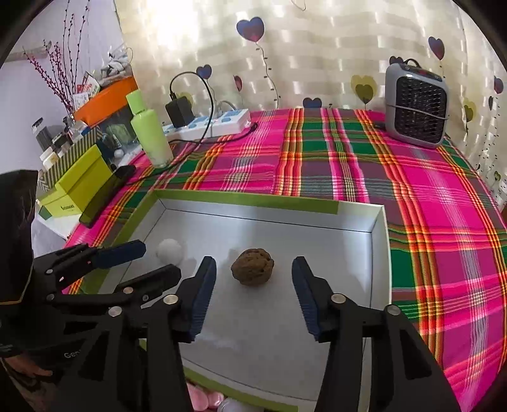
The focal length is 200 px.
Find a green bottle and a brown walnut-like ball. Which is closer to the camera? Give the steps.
Green bottle: at (149, 133), depth ~ 28.1 cm
Brown walnut-like ball: at (253, 267), depth ~ 13.3 cm
Comparison: 13.3 < 28.1
Closer: brown walnut-like ball
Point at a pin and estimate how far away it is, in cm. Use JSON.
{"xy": [170, 250], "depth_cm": 16.7}
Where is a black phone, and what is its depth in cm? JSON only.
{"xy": [105, 196], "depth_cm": 30.0}
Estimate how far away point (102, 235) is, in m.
0.24
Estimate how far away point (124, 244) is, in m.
0.16
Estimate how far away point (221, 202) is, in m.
0.19
